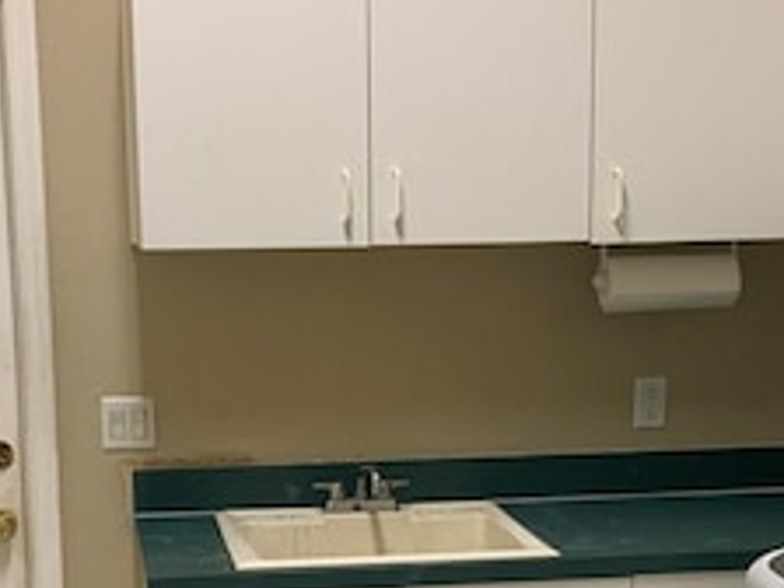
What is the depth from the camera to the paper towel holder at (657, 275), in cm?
330.3
